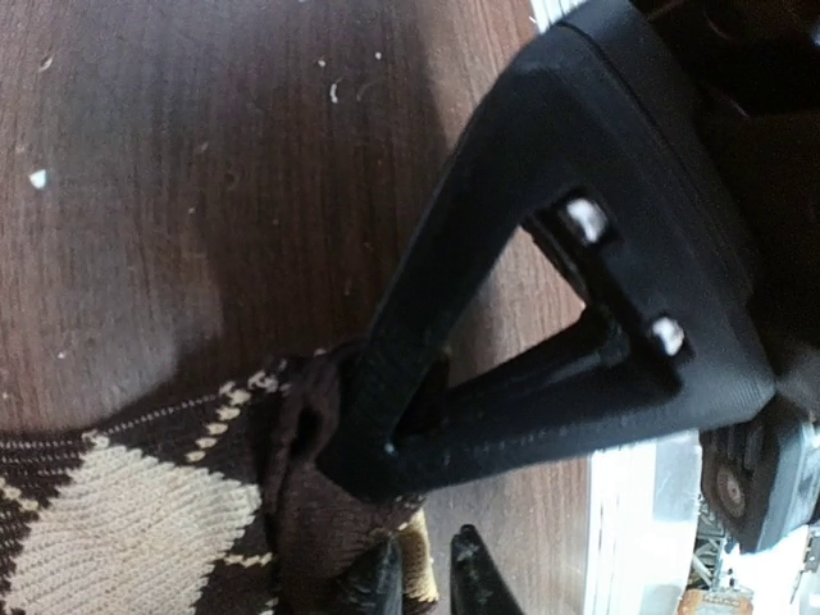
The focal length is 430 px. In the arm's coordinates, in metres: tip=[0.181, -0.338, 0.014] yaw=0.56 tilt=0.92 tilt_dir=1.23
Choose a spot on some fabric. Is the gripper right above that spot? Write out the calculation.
Fabric: at (197, 506)
Spot straight below the gripper: (423, 543)
Error right in the picture ≈ -0.050 m
Error up in the picture ≈ 0.017 m
Picture right, in the arm's axes = (cos(yaw), sin(yaw)) = (cos(0.56), sin(0.56)) = (0.847, 0.531)
Picture up, in the arm's axes = (-sin(yaw), cos(yaw)) = (-0.531, 0.847)
Move = error right × picture right + error up × picture up = -0.050 × (0.847, 0.531) + 0.017 × (-0.531, 0.847) = (-0.051, -0.012) m
New position = tip + move = (0.181, -0.338) + (-0.051, -0.012) = (0.130, -0.350) m
Distance to move = √((-0.051)² + (-0.012)²) = 0.052 m
Lined up (within 0.02 m)? 0.052 ≥ 0.02, so no
